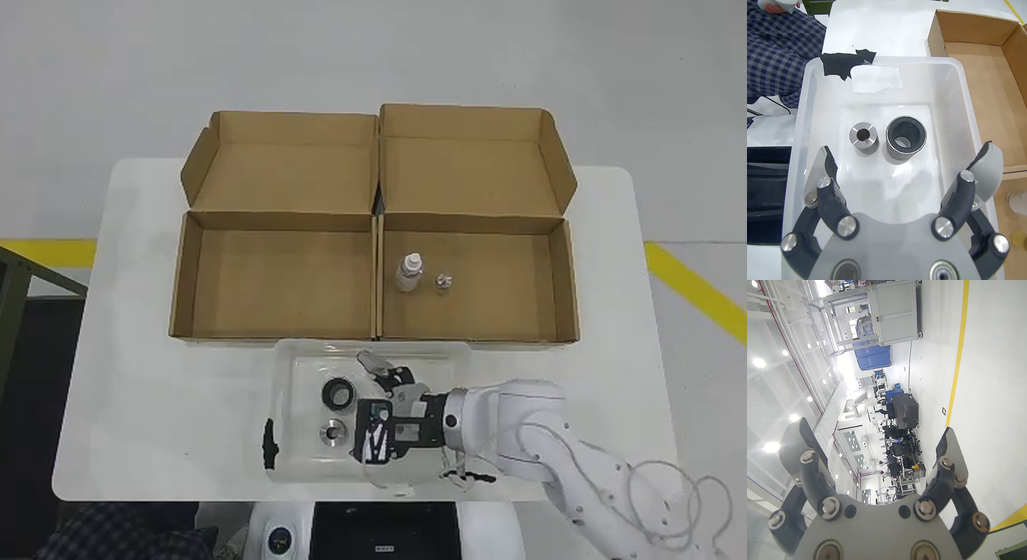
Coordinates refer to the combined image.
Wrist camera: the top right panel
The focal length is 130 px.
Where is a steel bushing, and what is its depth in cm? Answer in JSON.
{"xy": [863, 138], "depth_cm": 18.5}
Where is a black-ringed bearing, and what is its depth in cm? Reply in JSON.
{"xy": [905, 138], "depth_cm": 22.4}
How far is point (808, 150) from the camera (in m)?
0.137
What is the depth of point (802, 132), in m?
0.129
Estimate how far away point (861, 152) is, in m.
0.214
